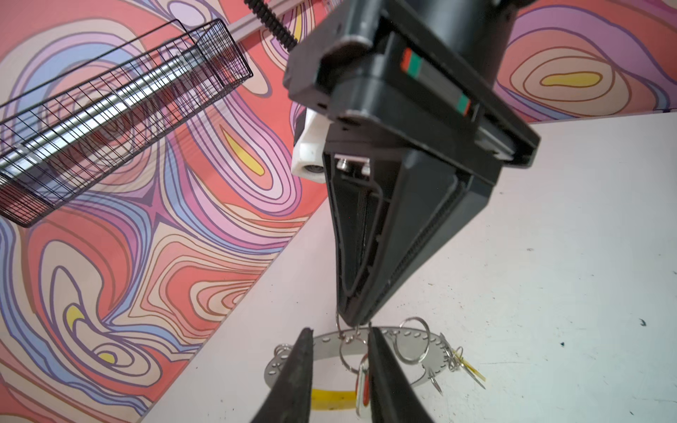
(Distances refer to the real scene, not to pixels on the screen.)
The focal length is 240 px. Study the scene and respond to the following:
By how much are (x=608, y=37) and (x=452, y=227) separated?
62.3 centimetres

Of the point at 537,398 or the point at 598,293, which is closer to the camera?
the point at 537,398

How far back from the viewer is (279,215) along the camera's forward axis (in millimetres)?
698

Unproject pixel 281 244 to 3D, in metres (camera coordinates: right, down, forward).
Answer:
(-0.178, 0.104, 0.710)

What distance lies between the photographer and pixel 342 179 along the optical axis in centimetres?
11.8

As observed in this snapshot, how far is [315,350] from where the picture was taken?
0.473 ft

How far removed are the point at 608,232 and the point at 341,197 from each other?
417 millimetres

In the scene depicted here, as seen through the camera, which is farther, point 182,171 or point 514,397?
point 182,171

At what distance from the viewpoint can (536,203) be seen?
0.40 meters

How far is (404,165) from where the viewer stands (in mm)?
74

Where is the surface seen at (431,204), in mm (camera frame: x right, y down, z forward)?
(31, -1, 81)

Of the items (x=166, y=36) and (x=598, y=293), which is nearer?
(x=598, y=293)

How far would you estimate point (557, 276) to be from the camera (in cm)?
31.6

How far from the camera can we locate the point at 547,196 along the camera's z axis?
397mm

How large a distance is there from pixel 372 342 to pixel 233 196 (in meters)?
0.60

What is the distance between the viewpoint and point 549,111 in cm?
55.5

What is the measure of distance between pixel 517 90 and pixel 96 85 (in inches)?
34.45
